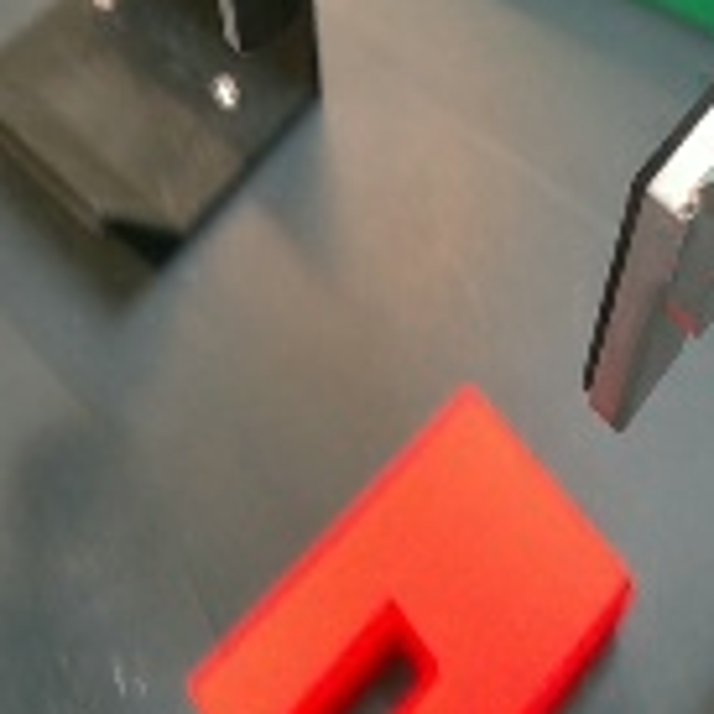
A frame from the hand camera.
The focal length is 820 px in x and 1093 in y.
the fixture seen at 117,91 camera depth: 33 cm
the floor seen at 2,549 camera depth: 25 cm
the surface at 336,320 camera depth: 28 cm
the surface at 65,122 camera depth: 32 cm
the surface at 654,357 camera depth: 13 cm
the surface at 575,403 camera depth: 26 cm
